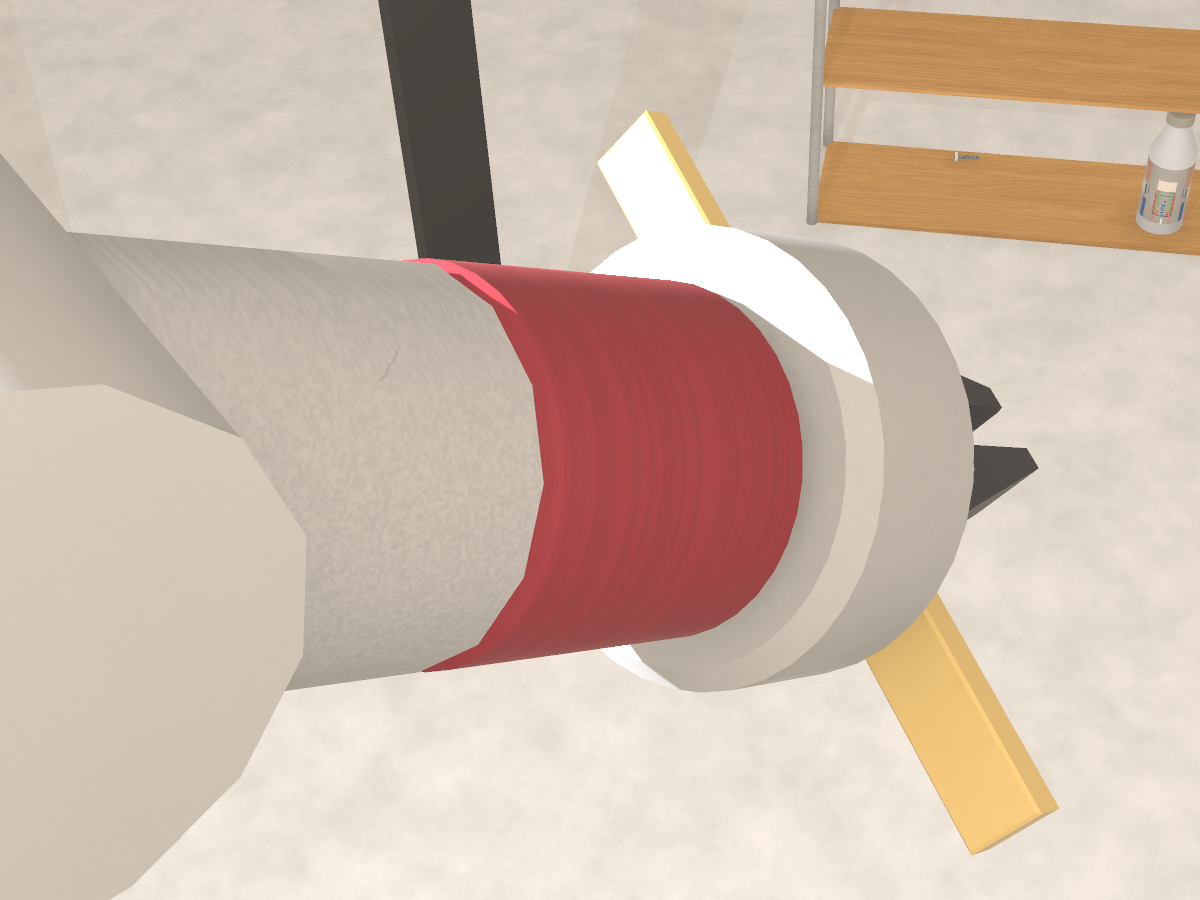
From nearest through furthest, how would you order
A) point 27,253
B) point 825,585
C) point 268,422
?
point 27,253
point 268,422
point 825,585

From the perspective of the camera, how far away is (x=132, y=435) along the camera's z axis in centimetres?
13.6

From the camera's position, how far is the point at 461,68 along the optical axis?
1.241 meters

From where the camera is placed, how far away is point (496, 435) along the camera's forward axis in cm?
19.3

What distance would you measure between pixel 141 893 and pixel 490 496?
1.403 meters

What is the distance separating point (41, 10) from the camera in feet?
8.274

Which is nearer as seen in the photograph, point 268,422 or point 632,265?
point 268,422

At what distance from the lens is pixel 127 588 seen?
5.69 inches

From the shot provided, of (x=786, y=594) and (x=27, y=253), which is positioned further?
(x=786, y=594)

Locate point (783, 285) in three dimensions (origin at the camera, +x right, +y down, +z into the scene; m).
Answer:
(0.025, -0.022, 0.239)

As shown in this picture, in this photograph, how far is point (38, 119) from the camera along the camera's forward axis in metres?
2.326

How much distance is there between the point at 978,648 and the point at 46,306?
155.6 cm

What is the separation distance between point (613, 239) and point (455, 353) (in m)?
1.909

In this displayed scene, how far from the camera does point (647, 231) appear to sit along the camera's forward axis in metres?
0.294

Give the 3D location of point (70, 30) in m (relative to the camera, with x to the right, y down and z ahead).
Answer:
(-0.736, -0.583, 2.480)

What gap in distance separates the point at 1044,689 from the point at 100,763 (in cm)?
151.9

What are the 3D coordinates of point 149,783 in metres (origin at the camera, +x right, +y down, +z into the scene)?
(-0.040, 0.030, 0.160)

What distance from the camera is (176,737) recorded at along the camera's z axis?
0.520 feet

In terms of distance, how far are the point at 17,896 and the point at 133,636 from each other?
29mm

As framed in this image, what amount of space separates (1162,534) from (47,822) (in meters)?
1.673

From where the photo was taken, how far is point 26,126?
7.599 ft

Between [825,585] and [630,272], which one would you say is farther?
[630,272]

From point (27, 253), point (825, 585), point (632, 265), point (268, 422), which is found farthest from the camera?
point (632, 265)
